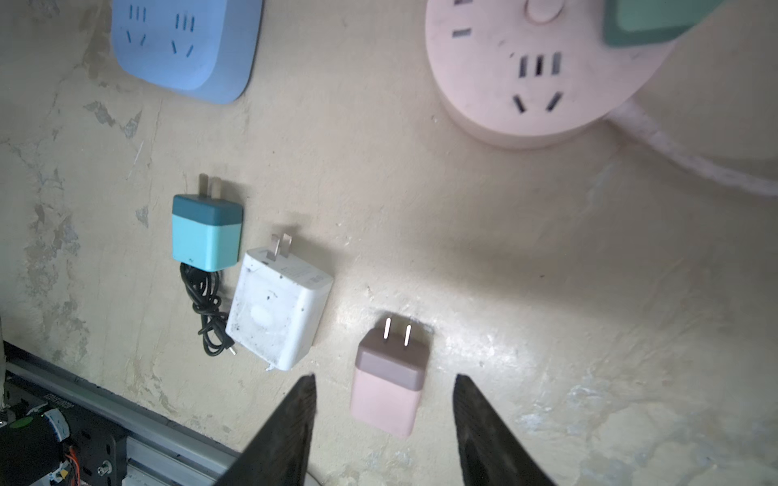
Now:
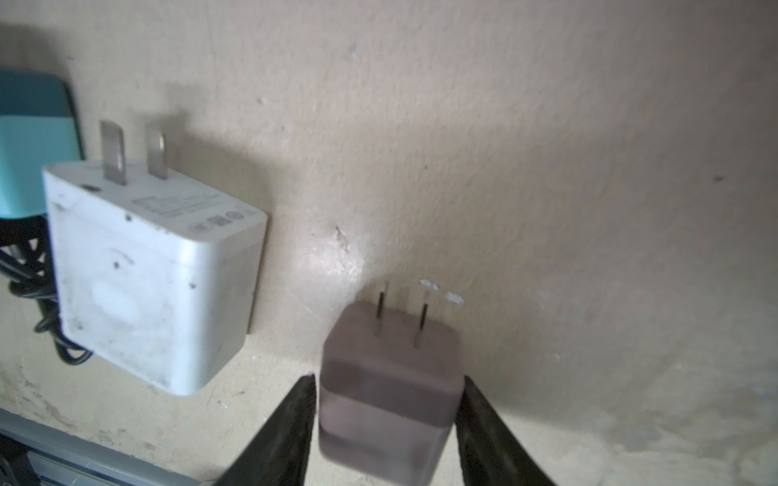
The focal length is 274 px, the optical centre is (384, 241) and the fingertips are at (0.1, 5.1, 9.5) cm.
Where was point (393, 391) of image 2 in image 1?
[390, 370]
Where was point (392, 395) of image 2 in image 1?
[390, 372]
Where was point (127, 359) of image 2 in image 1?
[258, 347]
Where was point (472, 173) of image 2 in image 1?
[434, 265]
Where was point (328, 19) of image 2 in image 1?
[371, 195]
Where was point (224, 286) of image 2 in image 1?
[312, 313]
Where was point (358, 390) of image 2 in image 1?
[374, 369]
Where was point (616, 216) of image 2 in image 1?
[501, 290]
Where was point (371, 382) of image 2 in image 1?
[381, 365]
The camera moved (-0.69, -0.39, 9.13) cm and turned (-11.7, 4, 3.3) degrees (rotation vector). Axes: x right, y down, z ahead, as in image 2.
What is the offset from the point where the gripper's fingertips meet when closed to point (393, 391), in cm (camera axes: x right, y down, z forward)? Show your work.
In image 1: (390, 370)
Lens distortion: small
Corrected for the turn = (390, 370) rotated by (11.7, -4, -3.3) degrees = (376, 307)
Shift in y = 307 - 391 = -84 px
Pixels from centre = 307 - 241 = 66 px
Depth = (focal length × move down - pixels from centre × move ahead) / shift = (274 × (-0.39) - 66 × 9.13) / (-84) = (-106.86 - 602.58) / (-84) = -709.44 / (-84) = 8.4 cm
Right of the camera ≈ 0.3 cm
Down from the camera ≈ 4.3 cm
Offset = (right, down, depth) - fingertips = (0.3, 4.3, 8.4) - (0.1, 5.1, 9.5) = (0.2, -0.8, -1.1) cm
If I closed now, would that point be between the fingertips? maybe
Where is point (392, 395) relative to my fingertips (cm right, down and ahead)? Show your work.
In image 1: (390, 372)
Lens distortion: small
Corrected for the turn = (390, 372) rotated by (11.7, -4, -3.3) degrees = (377, 309)
Shift in y = 309 - 395 = -86 px
Pixels from centre = 309 - 241 = 68 px
Depth = (focal length × move down - pixels from centre × move ahead) / shift = (274 × (-0.39) - 68 × 9.13) / (-86) = (-106.86 - 620.84) / (-86) = -727.7 / (-86) = 8.5 cm
Right of the camera ≈ 0.3 cm
Down from the camera ≈ 4.5 cm
Offset = (right, down, depth) - fingertips = (0.3, 4.5, 8.5) - (0.1, 5.1, 9.5) = (0.2, -0.6, -1.0) cm
If I closed now, would that point be between the fingertips? maybe
